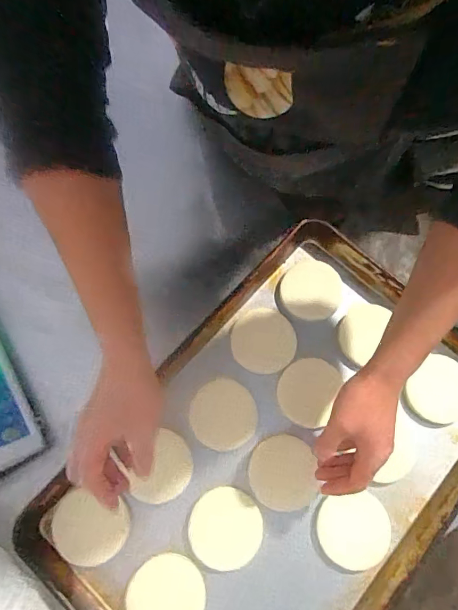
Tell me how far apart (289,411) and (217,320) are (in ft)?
0.547

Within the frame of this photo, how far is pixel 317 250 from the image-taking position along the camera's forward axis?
27.02 inches

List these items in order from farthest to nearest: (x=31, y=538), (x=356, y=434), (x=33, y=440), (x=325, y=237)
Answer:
(x=325, y=237) → (x=33, y=440) → (x=31, y=538) → (x=356, y=434)

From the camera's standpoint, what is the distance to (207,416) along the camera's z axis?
1.978 feet

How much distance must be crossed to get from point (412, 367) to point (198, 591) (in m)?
0.394

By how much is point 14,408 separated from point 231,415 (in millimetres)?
295

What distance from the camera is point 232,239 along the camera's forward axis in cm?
71.3

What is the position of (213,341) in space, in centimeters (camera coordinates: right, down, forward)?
(-2.3, 5.5, 63.0)

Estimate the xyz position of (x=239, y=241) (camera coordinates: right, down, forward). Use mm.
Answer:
(18, -106, 712)

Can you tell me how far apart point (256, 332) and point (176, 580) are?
0.345 metres

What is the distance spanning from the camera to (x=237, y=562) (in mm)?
545

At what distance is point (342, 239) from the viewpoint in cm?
63.6

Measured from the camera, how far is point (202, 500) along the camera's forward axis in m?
0.575

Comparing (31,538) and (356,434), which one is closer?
(356,434)

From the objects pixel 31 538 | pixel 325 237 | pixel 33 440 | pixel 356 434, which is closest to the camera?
pixel 356 434

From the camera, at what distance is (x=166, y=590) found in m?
0.538

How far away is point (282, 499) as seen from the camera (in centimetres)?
56.2

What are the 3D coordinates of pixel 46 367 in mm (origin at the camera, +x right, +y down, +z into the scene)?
(-279, 96, 647)

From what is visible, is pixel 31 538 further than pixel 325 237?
No

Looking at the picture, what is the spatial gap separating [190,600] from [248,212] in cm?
56.3

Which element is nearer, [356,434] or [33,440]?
[356,434]

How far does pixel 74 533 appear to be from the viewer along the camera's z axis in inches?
20.86

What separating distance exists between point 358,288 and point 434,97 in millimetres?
293
